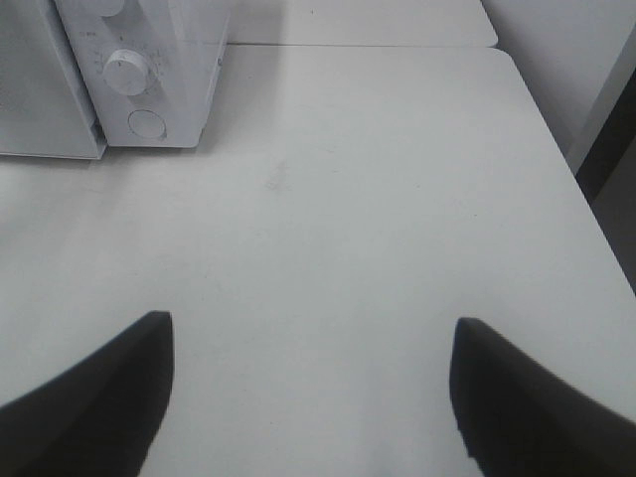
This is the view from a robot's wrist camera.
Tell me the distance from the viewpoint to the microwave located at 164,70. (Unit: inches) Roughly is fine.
18 in or so.
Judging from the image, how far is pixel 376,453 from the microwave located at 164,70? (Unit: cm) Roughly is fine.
About 36 cm apart.
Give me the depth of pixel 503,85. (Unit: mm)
I'd estimate 628 mm.
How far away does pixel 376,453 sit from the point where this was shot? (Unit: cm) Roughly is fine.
Its depth is about 33 cm.
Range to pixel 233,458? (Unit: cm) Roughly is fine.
I'd estimate 33 cm.
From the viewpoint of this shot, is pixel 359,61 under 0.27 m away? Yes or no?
No
